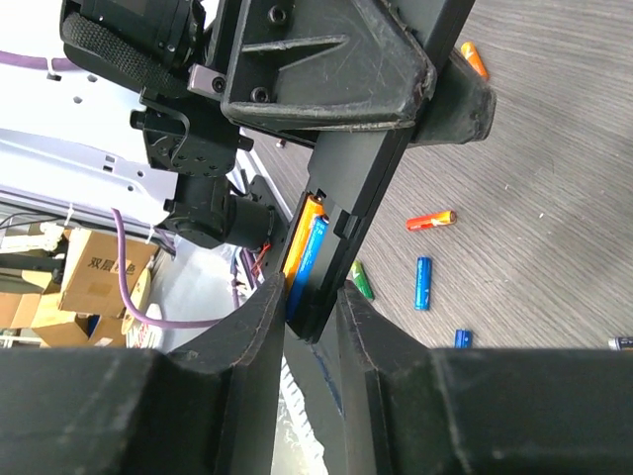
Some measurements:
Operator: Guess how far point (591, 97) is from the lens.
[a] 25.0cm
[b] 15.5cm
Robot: a
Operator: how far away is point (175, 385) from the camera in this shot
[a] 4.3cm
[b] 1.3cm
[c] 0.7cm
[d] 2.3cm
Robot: a
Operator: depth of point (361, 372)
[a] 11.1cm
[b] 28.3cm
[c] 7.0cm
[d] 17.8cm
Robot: c
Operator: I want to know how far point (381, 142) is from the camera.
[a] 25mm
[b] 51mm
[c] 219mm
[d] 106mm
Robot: d
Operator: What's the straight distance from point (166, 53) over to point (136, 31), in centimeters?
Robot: 1.6cm
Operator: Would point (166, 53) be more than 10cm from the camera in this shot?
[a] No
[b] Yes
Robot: b
